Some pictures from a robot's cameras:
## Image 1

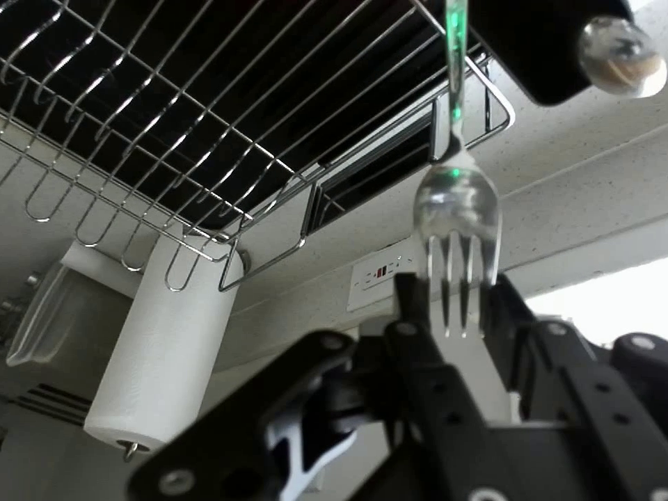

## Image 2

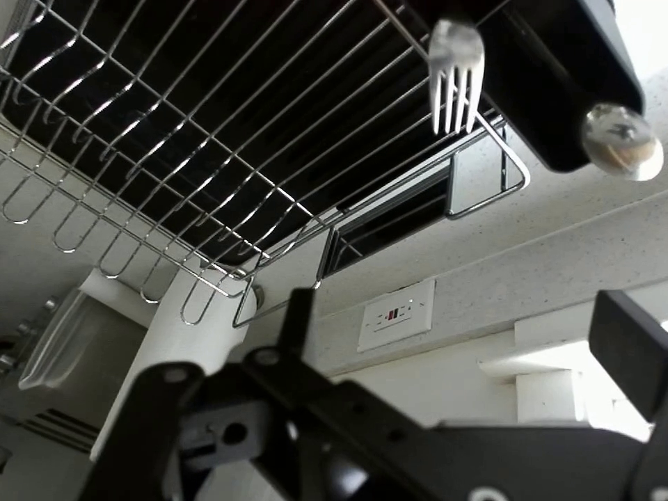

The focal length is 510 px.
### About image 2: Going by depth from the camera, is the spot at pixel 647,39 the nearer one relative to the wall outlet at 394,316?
yes

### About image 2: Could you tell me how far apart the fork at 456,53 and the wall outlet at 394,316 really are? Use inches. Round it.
19 in

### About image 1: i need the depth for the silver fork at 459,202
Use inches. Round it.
6 in

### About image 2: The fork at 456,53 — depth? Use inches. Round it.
9 in

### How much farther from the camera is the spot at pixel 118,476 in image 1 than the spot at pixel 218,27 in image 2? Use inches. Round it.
24 in

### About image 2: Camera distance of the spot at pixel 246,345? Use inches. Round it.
36 in

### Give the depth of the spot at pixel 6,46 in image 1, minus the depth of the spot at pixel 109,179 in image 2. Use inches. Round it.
-4 in

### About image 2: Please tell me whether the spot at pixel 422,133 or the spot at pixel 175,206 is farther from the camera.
the spot at pixel 175,206

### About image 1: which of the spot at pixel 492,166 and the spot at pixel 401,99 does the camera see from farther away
the spot at pixel 492,166

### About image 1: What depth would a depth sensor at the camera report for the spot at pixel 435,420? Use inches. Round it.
3 in

